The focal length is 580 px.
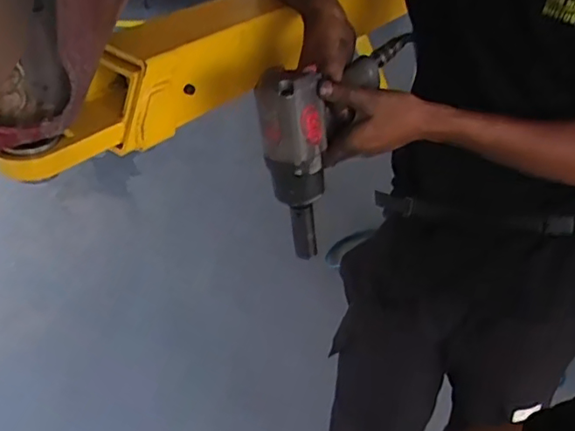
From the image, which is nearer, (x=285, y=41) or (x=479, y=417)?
(x=285, y=41)

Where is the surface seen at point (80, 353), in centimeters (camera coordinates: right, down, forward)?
(-77.4, 51.9, 217.3)

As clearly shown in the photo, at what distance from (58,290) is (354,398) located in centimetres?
139.5

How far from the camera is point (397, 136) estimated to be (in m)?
0.690

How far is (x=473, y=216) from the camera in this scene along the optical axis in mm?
783

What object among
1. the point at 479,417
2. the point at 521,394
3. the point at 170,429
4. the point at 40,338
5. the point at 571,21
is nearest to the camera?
the point at 571,21

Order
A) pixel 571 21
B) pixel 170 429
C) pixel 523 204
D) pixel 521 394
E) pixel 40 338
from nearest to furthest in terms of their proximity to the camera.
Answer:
pixel 571 21
pixel 523 204
pixel 521 394
pixel 40 338
pixel 170 429

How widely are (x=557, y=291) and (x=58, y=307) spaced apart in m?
1.832

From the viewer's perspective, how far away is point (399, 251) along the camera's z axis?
0.842 m

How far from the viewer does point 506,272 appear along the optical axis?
2.545 ft

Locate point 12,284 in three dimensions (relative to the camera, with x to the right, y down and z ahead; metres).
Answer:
(-0.930, 0.235, 1.963)

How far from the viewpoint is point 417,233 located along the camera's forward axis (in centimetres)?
82.1

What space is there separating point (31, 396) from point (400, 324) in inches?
63.18

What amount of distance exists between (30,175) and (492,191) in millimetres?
551

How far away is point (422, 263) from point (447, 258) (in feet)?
0.124

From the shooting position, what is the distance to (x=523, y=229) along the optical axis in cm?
74.2

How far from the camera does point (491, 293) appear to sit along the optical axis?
79.4cm

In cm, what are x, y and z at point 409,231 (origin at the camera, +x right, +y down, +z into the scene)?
(17.4, 2.3, 83.1)

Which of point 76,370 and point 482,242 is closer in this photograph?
point 482,242

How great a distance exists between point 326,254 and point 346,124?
1.436m

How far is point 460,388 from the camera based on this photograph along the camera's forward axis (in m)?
1.053

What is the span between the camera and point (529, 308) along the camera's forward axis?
79.5 centimetres
